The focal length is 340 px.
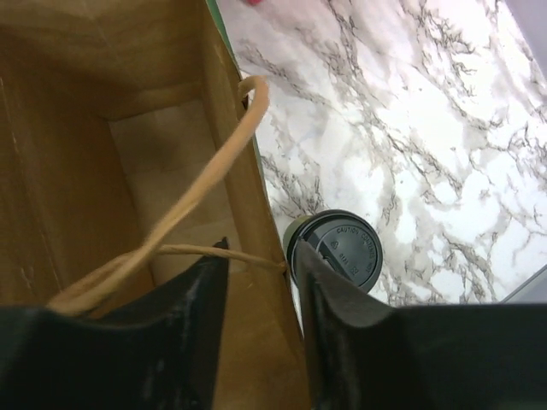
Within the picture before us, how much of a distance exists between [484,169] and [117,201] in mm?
457

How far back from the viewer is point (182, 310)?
8.0 centimetres

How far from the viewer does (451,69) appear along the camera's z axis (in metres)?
0.433

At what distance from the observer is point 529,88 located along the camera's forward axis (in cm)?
45.3

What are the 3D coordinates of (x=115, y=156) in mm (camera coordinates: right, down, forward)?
(-173, -54, 360)

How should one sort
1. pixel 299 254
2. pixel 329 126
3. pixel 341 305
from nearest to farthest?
pixel 341 305 < pixel 299 254 < pixel 329 126

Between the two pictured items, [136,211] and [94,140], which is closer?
[94,140]

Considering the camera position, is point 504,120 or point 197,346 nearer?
point 197,346

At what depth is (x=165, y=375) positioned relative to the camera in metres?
0.066

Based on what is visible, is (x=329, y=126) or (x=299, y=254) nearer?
(x=299, y=254)

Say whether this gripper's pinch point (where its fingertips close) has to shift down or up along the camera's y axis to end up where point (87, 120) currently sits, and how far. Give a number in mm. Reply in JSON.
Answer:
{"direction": "up", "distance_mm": 101}

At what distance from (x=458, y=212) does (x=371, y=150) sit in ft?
0.491

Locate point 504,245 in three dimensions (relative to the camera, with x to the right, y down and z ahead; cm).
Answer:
(31.9, 5.4, 46.2)

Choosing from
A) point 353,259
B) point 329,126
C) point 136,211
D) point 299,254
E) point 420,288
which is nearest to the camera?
point 299,254

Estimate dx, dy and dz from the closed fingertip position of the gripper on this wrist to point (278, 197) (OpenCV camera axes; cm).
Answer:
(0.9, -3.1, 25.7)

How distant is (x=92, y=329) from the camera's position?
4.2 cm

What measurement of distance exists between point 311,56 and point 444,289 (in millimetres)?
351

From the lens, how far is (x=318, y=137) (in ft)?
1.342

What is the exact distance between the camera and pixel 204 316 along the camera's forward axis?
0.100 metres

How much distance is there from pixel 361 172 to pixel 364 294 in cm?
34.8

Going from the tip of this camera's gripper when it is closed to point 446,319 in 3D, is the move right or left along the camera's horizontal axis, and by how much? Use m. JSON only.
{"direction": "right", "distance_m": 0.023}

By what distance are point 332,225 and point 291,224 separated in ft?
0.299

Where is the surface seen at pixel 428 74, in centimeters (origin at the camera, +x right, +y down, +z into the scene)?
(19.6, -17.0, 42.8)

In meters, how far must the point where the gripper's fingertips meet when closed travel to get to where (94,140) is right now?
0.248

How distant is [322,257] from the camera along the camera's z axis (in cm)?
29.8

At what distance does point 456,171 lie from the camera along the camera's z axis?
1.453 ft

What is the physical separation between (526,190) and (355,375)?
0.530 meters
